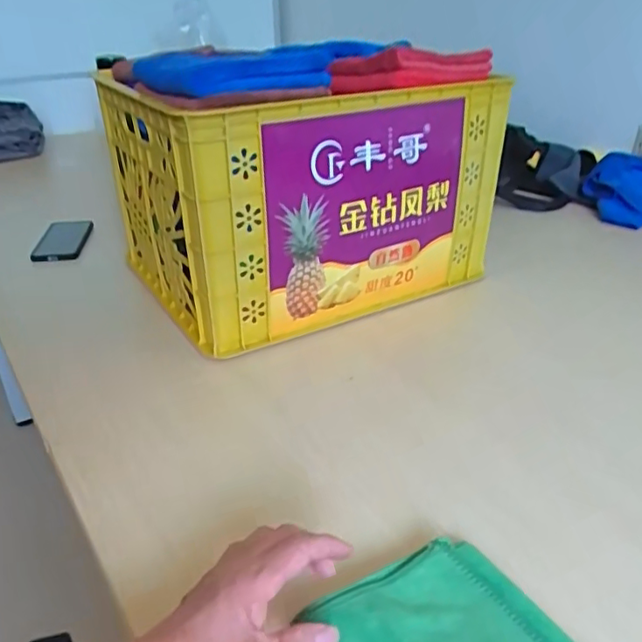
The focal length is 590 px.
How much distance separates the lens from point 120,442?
1.619 meters

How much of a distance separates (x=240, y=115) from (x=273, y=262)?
0.171m

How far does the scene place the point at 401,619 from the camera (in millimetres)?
393

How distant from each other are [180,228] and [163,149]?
9.2 centimetres

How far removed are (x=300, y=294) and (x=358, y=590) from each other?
408 millimetres

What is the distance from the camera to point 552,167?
1407 mm

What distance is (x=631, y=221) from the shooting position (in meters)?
1.188

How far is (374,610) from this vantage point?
0.394 metres

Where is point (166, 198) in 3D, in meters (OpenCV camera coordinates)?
(-0.187, -0.148, 0.718)

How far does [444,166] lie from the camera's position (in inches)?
31.32

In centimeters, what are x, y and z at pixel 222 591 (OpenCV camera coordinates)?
(-5.8, 16.1, 35.2)

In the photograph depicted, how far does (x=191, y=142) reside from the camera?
601 mm

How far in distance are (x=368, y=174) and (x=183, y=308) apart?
299 millimetres

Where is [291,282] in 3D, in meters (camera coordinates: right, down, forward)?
(-0.036, -0.048, 0.726)

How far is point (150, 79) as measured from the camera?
768 millimetres

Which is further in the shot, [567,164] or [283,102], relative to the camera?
[567,164]

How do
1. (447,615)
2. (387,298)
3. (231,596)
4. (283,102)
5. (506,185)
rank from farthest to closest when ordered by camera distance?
(506,185), (387,298), (283,102), (447,615), (231,596)

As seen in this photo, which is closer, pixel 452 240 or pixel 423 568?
pixel 423 568

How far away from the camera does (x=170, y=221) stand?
72.3cm

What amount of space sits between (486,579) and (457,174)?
1.809 feet

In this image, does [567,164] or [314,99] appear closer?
[314,99]

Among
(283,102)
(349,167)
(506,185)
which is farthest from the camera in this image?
(506,185)

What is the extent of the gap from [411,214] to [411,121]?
124 mm
